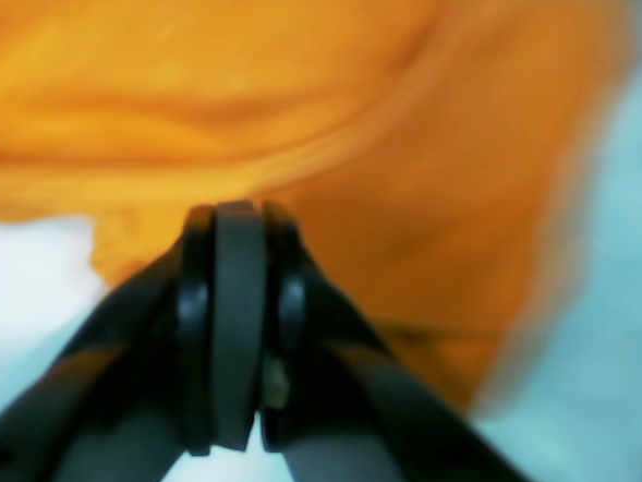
| depth order the surface at (621, 476) vs the blurred T-shirt at (173, 39) - farther | surface at (621, 476) |
| d_depth(the surface at (278, 35), the surface at (136, 291)) (cm) | 12.5 |
| camera-to-surface at (439, 35) distance (cm) | 24.6 |
| d(the surface at (441, 107), the blurred T-shirt at (173, 39)) (cm) | 10.5 |
| lens-to-surface at (441, 107) distance (cm) | 24.1 |
